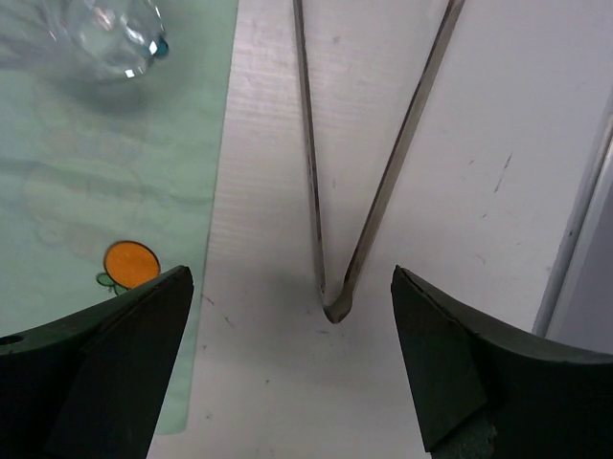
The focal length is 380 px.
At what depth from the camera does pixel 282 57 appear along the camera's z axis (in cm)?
21.8

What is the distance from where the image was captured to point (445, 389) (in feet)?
0.308

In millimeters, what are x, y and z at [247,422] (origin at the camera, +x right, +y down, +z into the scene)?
(-44, 138, 274)

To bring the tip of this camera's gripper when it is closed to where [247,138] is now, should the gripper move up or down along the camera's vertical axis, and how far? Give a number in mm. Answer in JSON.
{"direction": "up", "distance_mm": 75}

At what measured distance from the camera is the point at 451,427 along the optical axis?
0.294 feet

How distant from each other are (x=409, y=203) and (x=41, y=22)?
238 mm

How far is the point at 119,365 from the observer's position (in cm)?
9.3

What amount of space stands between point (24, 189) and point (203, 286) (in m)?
0.123

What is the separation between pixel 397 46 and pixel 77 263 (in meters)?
0.240

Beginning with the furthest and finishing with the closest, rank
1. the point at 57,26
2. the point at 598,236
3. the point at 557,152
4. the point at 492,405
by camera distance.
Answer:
the point at 598,236, the point at 557,152, the point at 57,26, the point at 492,405

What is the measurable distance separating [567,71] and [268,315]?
24.4 centimetres

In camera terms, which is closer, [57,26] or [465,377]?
[465,377]

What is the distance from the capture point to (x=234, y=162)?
0.755 feet

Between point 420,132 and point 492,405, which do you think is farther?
point 420,132

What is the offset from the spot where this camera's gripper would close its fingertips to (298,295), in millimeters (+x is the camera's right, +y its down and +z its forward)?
(1, 24, 103)

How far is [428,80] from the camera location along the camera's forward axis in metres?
0.225

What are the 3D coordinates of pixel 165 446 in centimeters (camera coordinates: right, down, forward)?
(-10.5, 15.7, 27.5)

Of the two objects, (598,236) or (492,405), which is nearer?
(492,405)

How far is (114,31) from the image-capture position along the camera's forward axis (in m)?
0.209

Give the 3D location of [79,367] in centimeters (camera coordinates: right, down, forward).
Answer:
(-4.7, 2.7, 7.6)

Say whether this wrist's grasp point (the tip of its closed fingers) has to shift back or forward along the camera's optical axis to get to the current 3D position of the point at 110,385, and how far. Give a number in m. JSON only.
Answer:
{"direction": "back", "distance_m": 0.061}

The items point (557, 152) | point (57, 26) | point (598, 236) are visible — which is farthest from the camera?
point (598, 236)

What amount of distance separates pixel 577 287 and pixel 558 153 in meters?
0.100

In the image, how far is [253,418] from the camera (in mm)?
273

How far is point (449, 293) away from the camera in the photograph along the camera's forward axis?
10.16 inches

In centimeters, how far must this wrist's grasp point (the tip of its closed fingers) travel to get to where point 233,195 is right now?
10.3

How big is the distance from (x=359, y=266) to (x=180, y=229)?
0.118 metres
